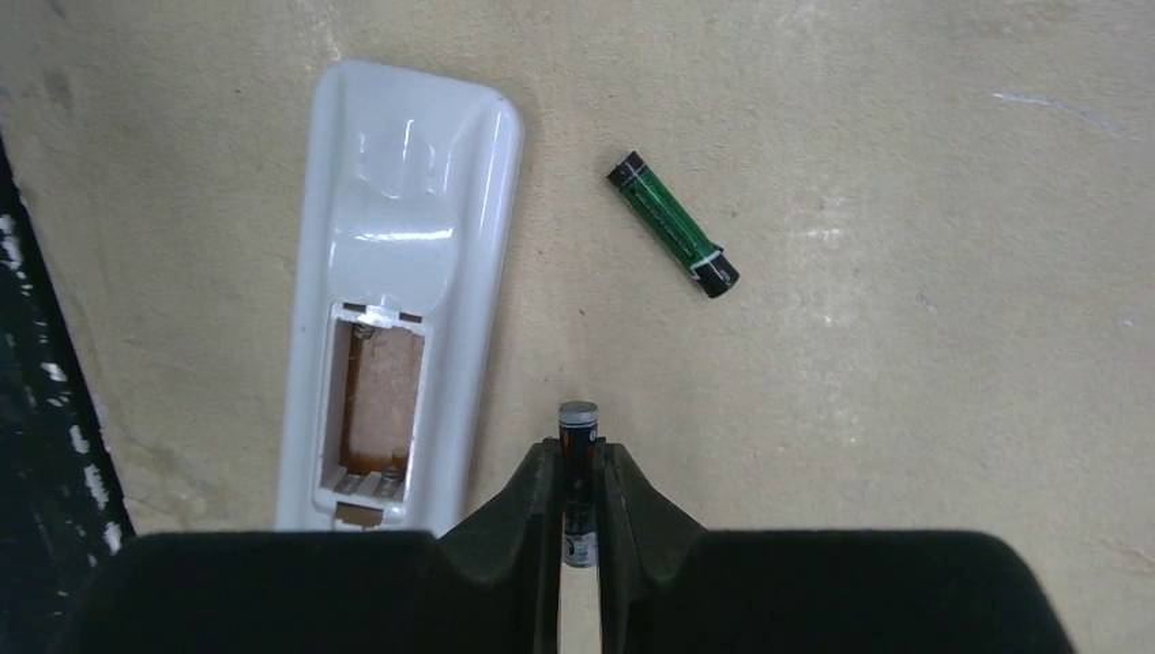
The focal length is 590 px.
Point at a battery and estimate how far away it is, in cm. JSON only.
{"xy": [631, 176], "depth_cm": 14.5}
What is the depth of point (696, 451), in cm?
17.3
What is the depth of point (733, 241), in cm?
15.9
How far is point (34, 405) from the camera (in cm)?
16.4
